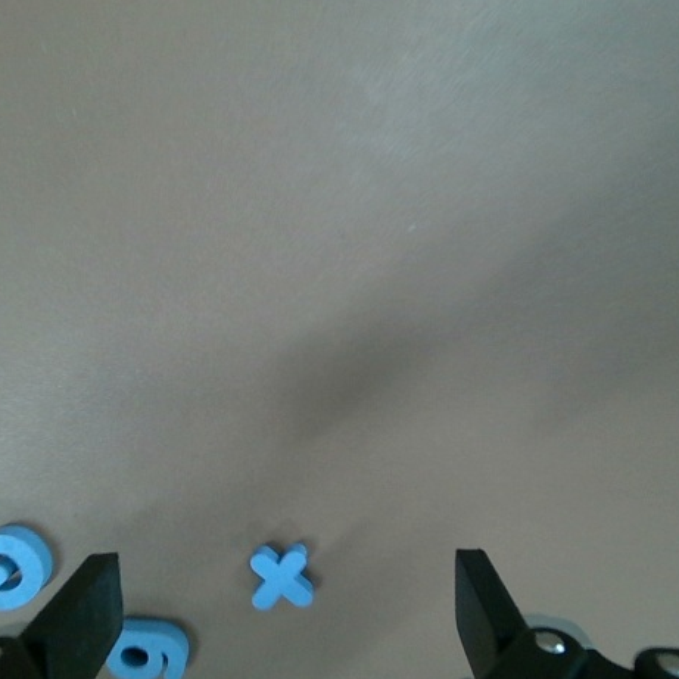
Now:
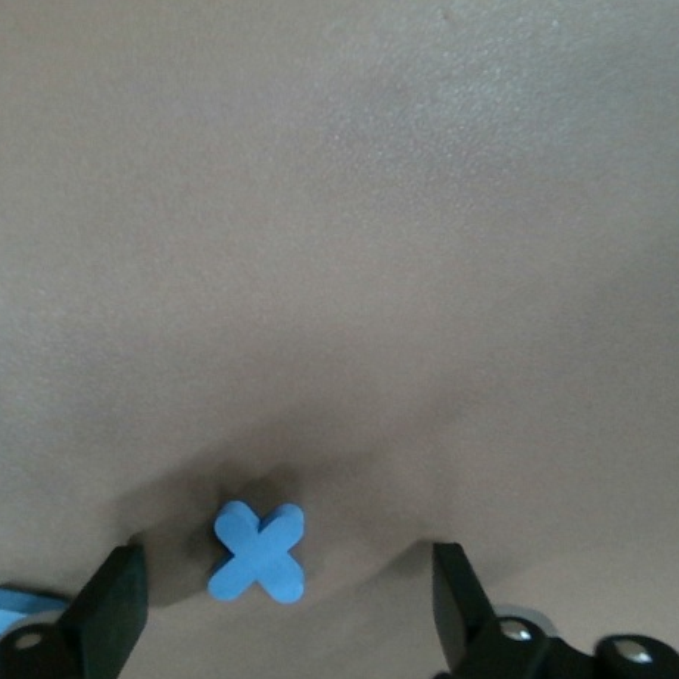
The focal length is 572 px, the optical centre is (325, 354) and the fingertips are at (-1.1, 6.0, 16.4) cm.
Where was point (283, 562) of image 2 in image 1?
[297, 580]
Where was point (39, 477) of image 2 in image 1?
[140, 547]
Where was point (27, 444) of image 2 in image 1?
[129, 528]
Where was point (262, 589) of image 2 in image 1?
[286, 599]
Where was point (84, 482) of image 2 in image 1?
[168, 547]
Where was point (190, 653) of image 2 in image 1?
[247, 646]
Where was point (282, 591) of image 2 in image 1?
[299, 599]
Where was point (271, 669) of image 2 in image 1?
[301, 650]
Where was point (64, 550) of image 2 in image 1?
[161, 590]
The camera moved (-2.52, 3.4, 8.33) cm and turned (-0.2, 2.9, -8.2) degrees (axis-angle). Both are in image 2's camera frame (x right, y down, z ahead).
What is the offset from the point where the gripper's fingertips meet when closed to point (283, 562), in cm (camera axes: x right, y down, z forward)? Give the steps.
Match in image 1: (297, 580)
Lens distortion: small
Corrected for the turn = (297, 580) rotated by (0.2, -2.9, 8.2) degrees = (236, 570)
Shift in x = 236 - 283 = -47 px
Pixels from centre = 236 - 325 = -89 px
Depth = (focal length * move right - pixels from centre * move ahead) / shift = (572 * (-2.52) - (-89) * 8.33) / (-47) = (-1441.44 - (-741.37)) / (-47) = -700.07 / (-47) = 14.9 cm
Right of the camera = (x - centre x) * depth / focal length = (283 - 325) * 14.9 / 572 = -1.1 cm
Down from the camera = (y - centre y) * depth / focal length = (562 - 354) * 14.9 / 572 = 5.4 cm
From the fingertips = (right, down, depth) - fingertips = (-1.1, 5.4, 14.9) - (-1.1, 6.0, 16.4) = (0.0, -0.6, -1.5) cm
Would closing now pinch that exact spot? yes
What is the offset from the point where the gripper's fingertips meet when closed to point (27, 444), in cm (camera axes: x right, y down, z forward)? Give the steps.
Match in image 1: (129, 528)
Lens distortion: small
Corrected for the turn = (129, 528) rotated by (0.2, -2.9, 8.2) degrees = (73, 497)
Shift in y = 497 - 444 = 53 px
Pixels from centre = 497 - 354 = 143 px
Depth = (focal length * move down - pixels from centre * move ahead) / shift = (572 * 3.4 - 143 * 8.33) / 53 = (1944.8 - 1191.19) / 53 = 753.61 / 53 = 14.2 cm
Right of the camera = (x - centre x) * depth / focal length = (27 - 325) * 14.2 / 572 = -7.4 cm
Down from the camera = (y - centre y) * depth / focal length = (444 - 354) * 14.2 / 572 = 2.2 cm
From the fingertips = (right, down, depth) - fingertips = (-7.4, 2.2, 14.2) - (-1.1, 6.0, 16.4) = (-6.3, -3.8, -2.2) cm
Would closing now pinch that exact spot? no
